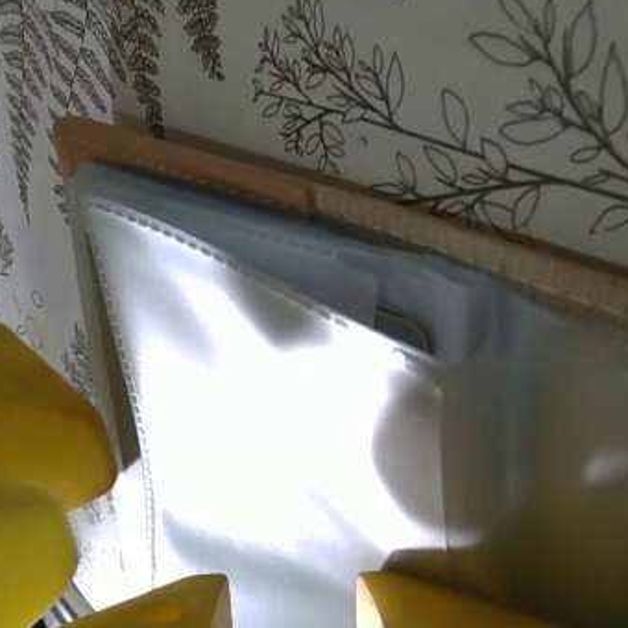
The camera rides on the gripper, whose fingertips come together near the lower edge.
### Is the card holder @ (488, 442) leftward or rightward of the gripper?
right

### In this wrist-cam shot, should you move up or down to point straight at the card holder @ (488, 442)?
up

